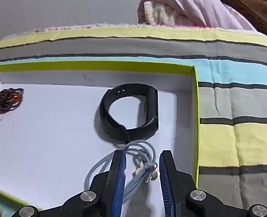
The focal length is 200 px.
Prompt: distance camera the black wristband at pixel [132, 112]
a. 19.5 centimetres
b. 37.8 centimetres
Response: a.

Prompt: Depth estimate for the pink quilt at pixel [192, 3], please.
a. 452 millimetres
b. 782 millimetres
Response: a.

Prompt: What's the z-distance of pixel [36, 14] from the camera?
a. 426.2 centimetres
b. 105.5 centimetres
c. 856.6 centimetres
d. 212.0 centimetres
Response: b.

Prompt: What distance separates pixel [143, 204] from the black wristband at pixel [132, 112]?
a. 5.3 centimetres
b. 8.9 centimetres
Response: b.

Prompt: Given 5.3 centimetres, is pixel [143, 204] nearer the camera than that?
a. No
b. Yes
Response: a.

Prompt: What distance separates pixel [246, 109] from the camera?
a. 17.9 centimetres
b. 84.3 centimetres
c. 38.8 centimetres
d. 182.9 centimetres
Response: a.

